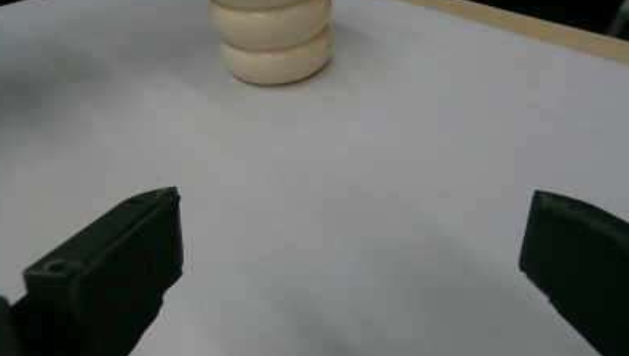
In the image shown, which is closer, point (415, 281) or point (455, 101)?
point (415, 281)

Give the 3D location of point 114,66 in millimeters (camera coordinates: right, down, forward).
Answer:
(-200, -112, 343)

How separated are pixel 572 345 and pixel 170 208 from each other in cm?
17.4

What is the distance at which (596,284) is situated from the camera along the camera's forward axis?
0.233 ft

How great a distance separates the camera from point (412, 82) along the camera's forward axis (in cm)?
29.0

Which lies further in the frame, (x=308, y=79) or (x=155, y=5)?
(x=155, y=5)

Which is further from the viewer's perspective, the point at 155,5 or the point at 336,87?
the point at 155,5

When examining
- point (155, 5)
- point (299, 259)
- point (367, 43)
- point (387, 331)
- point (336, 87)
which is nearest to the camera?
point (387, 331)

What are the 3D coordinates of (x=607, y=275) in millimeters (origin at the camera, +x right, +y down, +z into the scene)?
(59, 19, 69)

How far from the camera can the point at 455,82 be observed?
28.6cm

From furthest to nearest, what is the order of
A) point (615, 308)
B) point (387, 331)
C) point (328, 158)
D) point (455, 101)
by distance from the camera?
point (455, 101) > point (328, 158) > point (387, 331) > point (615, 308)

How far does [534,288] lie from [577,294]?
0.11m

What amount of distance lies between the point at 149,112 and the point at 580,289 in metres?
0.30

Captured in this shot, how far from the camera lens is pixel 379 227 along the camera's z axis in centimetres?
19.7

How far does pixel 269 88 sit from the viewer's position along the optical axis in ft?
0.97

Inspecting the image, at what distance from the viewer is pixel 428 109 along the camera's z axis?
26.4 centimetres

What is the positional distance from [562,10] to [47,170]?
1.49 m

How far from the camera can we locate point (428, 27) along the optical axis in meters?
0.35

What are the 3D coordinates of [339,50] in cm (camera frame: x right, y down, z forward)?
(2.4, -12.4, 33.4)

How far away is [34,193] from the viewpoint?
23.5 centimetres

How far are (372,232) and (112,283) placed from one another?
151 mm

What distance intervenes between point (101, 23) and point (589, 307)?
516mm

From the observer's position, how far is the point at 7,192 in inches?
9.35
